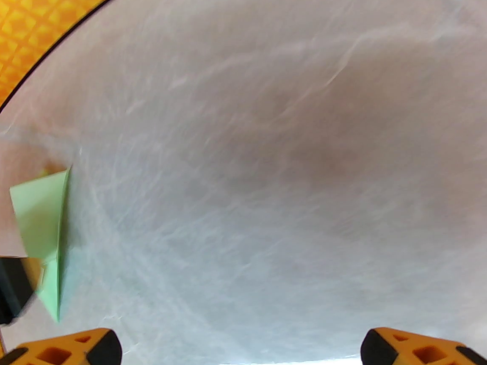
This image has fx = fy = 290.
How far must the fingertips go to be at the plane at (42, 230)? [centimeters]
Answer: About 34.4 cm.
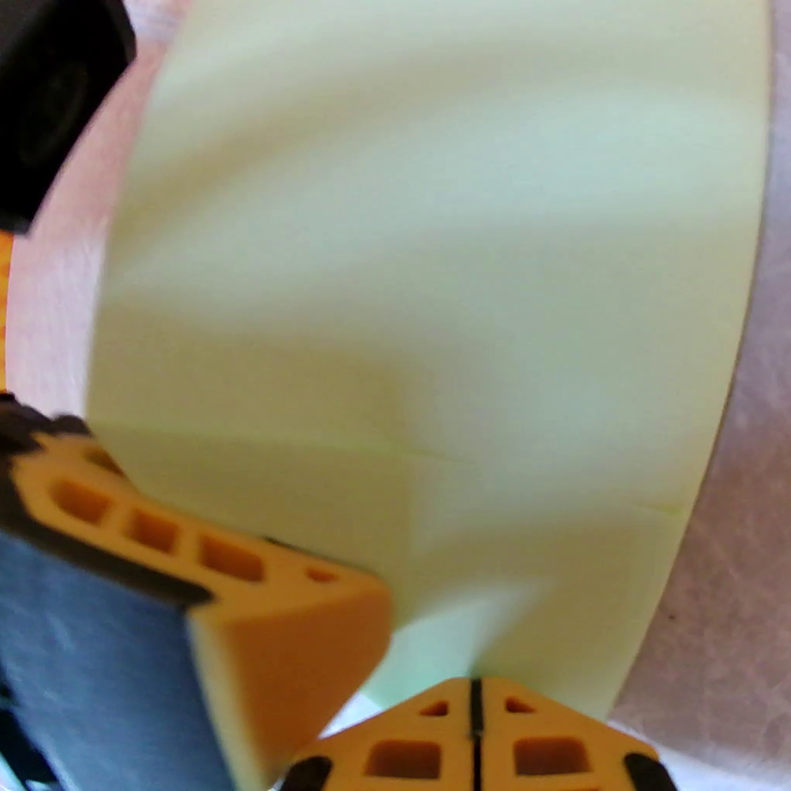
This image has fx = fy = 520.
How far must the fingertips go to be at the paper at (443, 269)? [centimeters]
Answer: About 7.5 cm.
